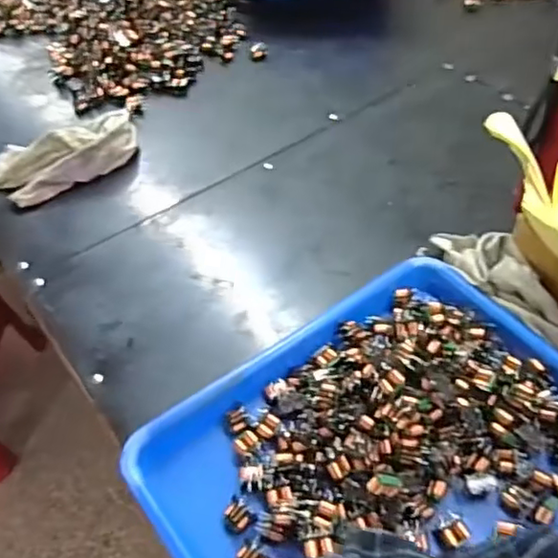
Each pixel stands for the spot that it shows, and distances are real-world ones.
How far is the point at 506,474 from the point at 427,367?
0.093 m

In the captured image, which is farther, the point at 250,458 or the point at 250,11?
the point at 250,11

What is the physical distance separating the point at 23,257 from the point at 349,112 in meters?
0.425

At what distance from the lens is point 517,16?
2.961 feet

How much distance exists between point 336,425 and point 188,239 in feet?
0.870

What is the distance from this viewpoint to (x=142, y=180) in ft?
2.232

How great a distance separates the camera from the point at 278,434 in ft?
1.545

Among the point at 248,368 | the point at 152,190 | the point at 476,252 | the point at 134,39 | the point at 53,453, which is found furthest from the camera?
the point at 53,453

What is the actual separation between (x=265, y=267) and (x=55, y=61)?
458mm

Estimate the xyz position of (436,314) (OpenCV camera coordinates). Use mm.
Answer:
(135, 31, 534)

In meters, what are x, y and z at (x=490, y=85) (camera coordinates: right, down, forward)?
(0.270, -0.248, 0.800)

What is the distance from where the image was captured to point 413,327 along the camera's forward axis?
0.518 m

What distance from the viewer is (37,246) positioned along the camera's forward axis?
24.47 inches

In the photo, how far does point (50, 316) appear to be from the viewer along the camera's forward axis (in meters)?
0.571

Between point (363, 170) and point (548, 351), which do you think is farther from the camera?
point (363, 170)

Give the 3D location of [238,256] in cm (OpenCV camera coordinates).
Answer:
(-4.2, -2.2, 61.8)

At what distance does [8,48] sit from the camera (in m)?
0.882

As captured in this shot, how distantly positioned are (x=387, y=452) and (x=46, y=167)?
467mm

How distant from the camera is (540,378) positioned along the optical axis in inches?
19.72

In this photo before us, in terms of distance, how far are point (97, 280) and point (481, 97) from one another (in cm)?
51.8

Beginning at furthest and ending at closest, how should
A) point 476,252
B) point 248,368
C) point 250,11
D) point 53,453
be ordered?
point 53,453, point 250,11, point 476,252, point 248,368

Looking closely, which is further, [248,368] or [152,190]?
[152,190]

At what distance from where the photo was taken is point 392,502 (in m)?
0.431
